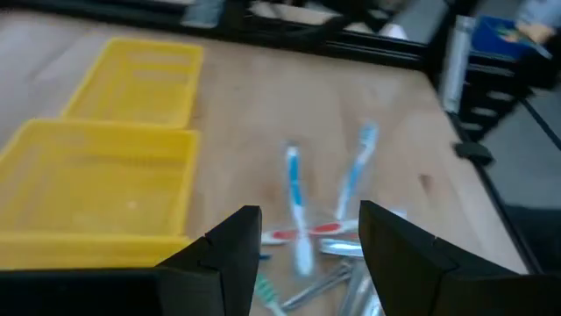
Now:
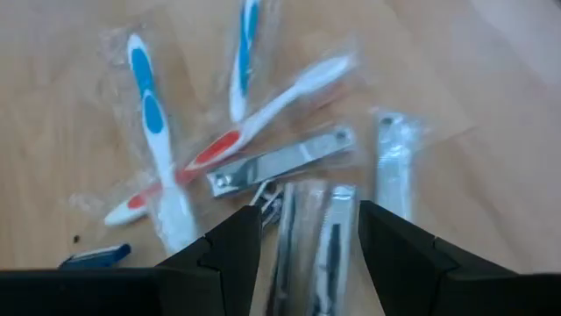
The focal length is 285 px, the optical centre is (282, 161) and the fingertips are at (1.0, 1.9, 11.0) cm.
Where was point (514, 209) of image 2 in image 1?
out of view
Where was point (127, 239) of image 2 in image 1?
[271, 252]
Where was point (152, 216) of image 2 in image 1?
[288, 246]
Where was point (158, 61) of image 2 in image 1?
[303, 166]
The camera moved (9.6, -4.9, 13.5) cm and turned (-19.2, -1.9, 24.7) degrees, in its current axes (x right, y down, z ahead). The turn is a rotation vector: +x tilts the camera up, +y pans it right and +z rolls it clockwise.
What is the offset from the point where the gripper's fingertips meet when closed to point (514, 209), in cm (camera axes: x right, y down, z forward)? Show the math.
Same point in image 1: out of view, so can't triangulate
Depth by eye ≈ 13.9 cm
Right of the camera ≈ 11.5 cm
Down from the camera ≈ 2.4 cm
Offset = (right, down, depth) - fingertips = (11.5, 2.4, 13.9) - (1.0, 1.9, 11.0) = (10.5, 0.5, 2.9) cm
Would the fingertips close on that exact spot? no
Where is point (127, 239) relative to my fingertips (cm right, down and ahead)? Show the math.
Same point in image 1: (271, 252)
Lens distortion: small
Corrected for the turn = (271, 252) rotated by (19.2, 1.9, -24.7) degrees = (298, 151)
Disparity in x = 298 - 127 = 171 px
Pixels from centre = 298 - 282 = 16 px
Depth = (focal length · move right - pixels from centre · move ahead) / disparity = (285 · 9.6 - 16 · 13.5) / 171 = (2736 - 216) / 171 = 2520 / 171 = 14.7 cm
Right of the camera = (x - centre x) · depth / focal length = (127 - 282) · 14.7 / 285 = -8.0 cm
Down from the camera = (y - centre y) · depth / focal length = (239 - 161) · 14.7 / 285 = 4.0 cm
Offset = (right, down, depth) - fingertips = (-8.0, 4.0, 14.7) - (1.0, 1.9, 11.0) = (-9.0, 2.1, 3.7) cm
Would the fingertips close on that exact spot? no
